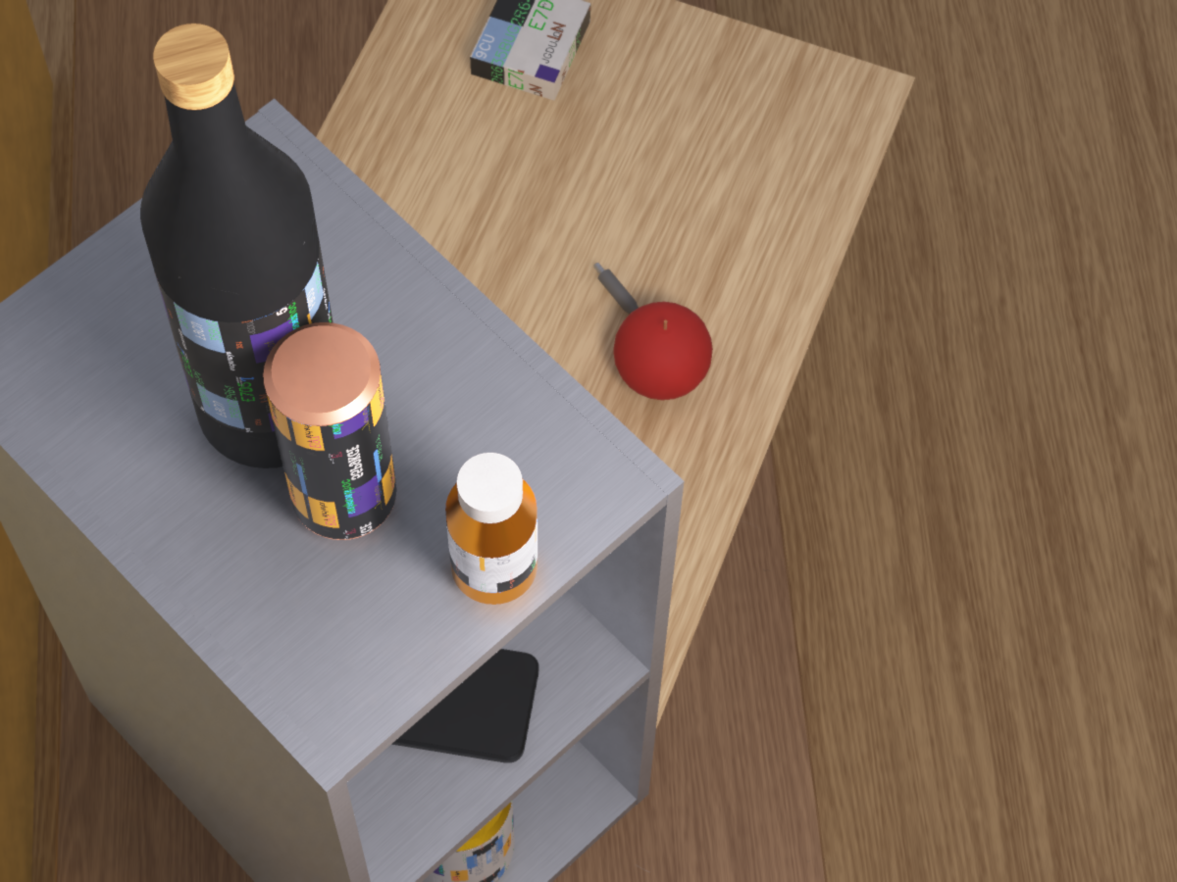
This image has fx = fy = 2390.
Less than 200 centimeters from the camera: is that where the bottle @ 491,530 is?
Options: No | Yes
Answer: Yes
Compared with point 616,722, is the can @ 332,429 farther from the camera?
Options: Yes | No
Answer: No
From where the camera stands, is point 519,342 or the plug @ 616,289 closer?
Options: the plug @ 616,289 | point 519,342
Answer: point 519,342
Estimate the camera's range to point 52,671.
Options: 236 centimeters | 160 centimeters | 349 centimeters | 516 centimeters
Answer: 236 centimeters
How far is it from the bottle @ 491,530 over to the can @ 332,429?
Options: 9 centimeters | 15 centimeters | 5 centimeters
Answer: 9 centimeters
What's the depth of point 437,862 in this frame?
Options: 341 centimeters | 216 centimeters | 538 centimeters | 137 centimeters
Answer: 137 centimeters
